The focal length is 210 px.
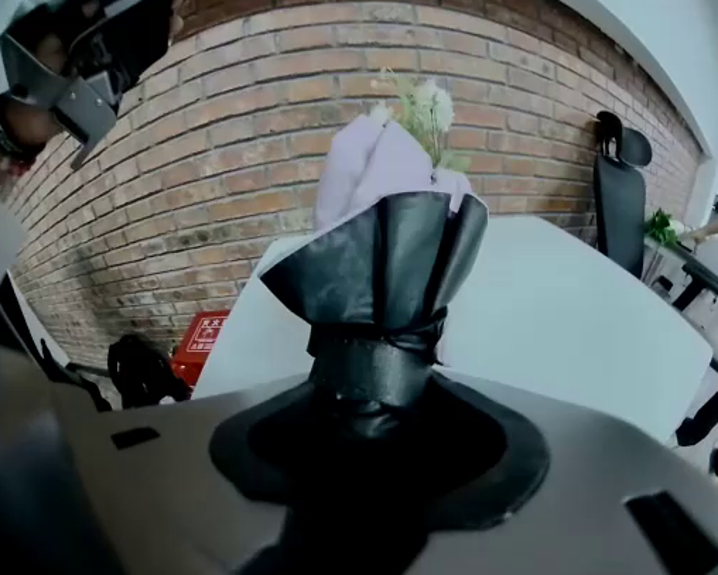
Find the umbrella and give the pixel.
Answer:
(385, 242)

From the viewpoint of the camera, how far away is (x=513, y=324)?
9.39 inches

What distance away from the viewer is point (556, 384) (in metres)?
0.165

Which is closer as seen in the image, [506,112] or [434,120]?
[434,120]

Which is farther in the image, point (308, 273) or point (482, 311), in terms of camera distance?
point (482, 311)

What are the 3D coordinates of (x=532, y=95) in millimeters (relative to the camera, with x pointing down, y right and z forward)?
(-500, 450, 320)

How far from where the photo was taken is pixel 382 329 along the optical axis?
0.273 feet

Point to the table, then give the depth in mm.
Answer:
[560, 312], 235 mm

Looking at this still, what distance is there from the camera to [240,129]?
1.196 feet

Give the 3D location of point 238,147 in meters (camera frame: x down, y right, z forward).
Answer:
(-0.303, -0.278, 0.388)

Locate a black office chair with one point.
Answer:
[618,185]

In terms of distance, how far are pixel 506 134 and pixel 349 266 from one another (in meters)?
0.628

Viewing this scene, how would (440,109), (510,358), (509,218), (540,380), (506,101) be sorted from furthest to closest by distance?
(509,218) → (506,101) → (440,109) → (510,358) → (540,380)

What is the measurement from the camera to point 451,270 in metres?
0.078

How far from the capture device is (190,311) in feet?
2.089

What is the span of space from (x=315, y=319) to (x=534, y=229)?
62.9 centimetres

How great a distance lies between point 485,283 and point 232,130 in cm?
59.5

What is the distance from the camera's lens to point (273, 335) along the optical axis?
26.7cm

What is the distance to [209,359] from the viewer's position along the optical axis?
0.238 metres

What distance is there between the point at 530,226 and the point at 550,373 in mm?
473

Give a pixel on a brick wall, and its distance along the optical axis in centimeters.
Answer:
(249, 85), 31.0 centimeters
